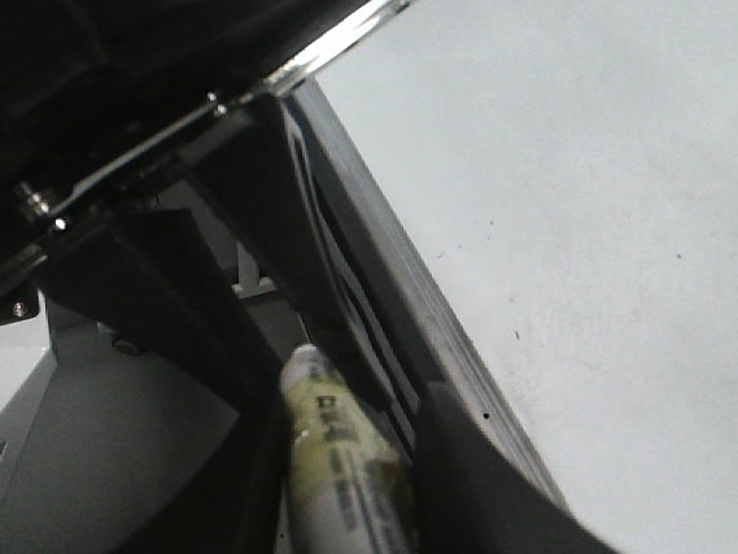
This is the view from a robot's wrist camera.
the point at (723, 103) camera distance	26.5 cm
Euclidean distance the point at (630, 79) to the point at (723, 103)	4.2 cm
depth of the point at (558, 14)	32.9 cm
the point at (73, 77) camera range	11.3 cm
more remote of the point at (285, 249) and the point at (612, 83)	The point at (612, 83)
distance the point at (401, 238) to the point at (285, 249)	21.8 cm
